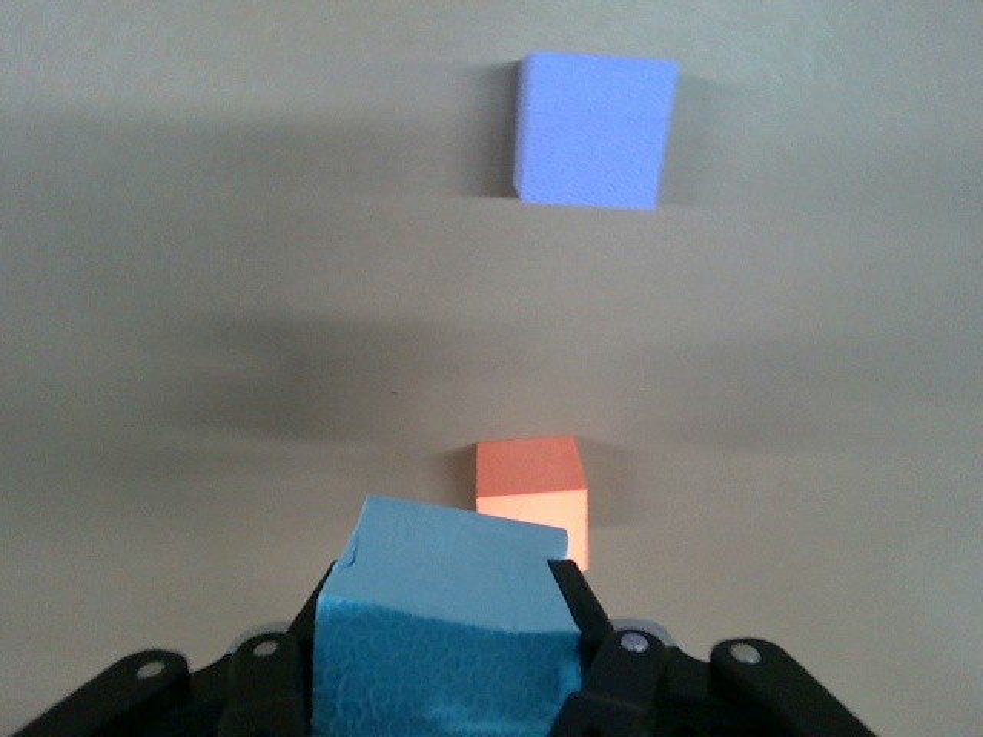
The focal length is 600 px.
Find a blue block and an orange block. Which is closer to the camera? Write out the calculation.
Blue block: pixel (592, 129), depth ≈ 24.5 cm
Orange block: pixel (530, 479), depth ≈ 34.3 cm
Comparison: 24.5 < 34.3
Answer: blue block
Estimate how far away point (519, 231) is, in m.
0.322
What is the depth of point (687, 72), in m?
0.291
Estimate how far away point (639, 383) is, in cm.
36.3
